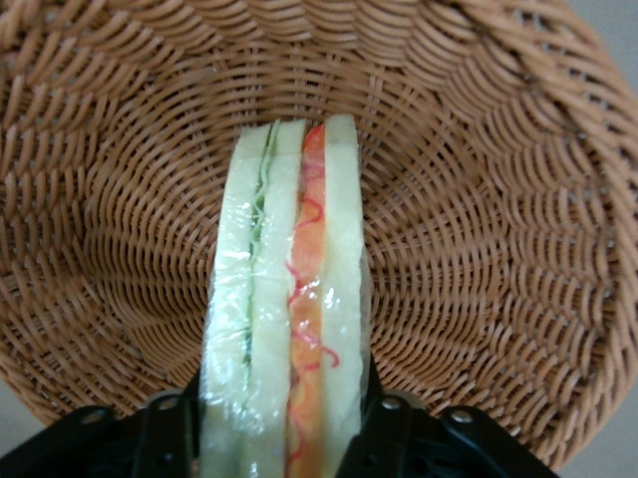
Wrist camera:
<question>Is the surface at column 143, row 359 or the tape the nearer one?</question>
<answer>I can't tell, because I don't see any tape.</answer>
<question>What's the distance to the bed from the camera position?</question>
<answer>I can't tell, because I don't see any bed.</answer>
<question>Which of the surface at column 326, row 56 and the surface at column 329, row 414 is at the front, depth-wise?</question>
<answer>The surface at column 329, row 414.</answer>
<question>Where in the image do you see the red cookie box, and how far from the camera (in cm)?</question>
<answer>I can't spot any red cookie box.</answer>
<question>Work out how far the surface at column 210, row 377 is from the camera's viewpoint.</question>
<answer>12.1 cm.</answer>
